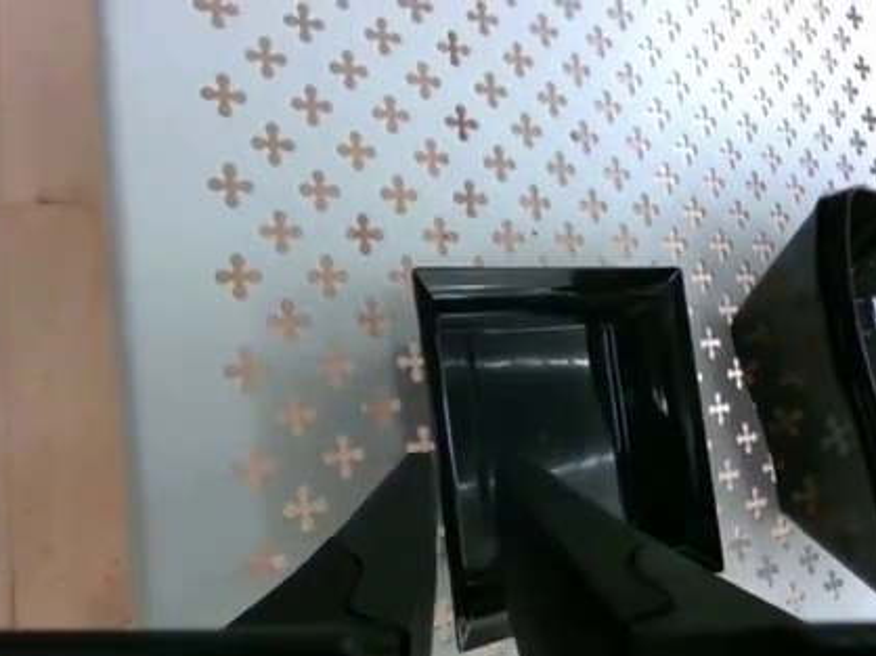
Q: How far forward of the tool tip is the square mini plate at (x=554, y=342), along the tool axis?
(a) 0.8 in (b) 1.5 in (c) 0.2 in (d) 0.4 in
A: (b) 1.5 in
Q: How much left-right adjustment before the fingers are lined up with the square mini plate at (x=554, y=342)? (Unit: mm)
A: 18 mm to the right
